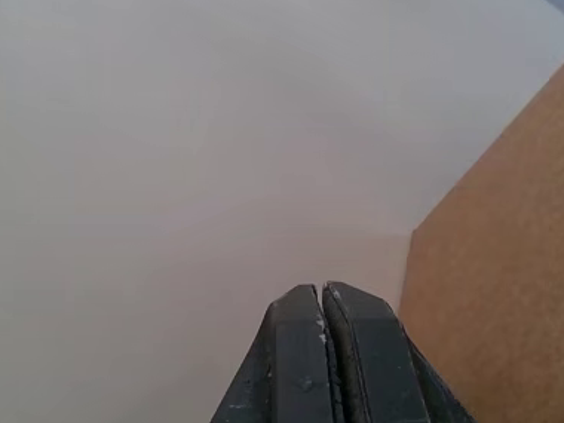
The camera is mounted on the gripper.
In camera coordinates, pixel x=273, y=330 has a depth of 0.074 m.
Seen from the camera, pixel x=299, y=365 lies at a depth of 0.067 m.
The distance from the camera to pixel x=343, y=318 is 0.076 m.
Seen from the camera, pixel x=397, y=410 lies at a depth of 0.062 m.
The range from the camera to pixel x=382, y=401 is 0.063 m.
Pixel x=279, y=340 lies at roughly 0.071 m from the camera.
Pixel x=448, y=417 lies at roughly 0.064 m from the camera.
